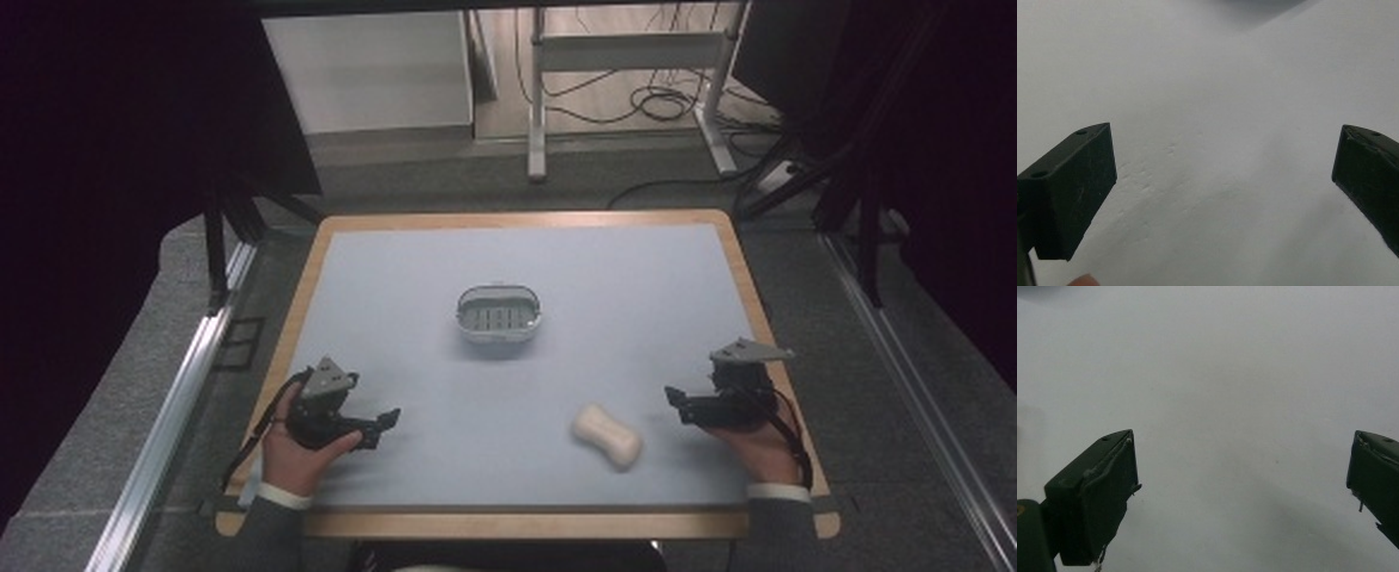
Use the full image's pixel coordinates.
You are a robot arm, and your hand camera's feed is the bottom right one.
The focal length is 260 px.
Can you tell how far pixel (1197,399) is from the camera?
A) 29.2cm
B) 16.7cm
B
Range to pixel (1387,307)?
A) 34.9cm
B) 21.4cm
B
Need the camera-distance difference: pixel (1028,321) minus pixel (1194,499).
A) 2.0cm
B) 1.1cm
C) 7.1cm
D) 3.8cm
C
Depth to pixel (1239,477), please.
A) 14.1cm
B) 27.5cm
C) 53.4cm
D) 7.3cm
A
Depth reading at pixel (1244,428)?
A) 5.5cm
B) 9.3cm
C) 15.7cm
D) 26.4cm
C
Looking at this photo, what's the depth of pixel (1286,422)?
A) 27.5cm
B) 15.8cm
B
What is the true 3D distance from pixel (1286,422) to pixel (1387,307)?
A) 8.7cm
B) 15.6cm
B
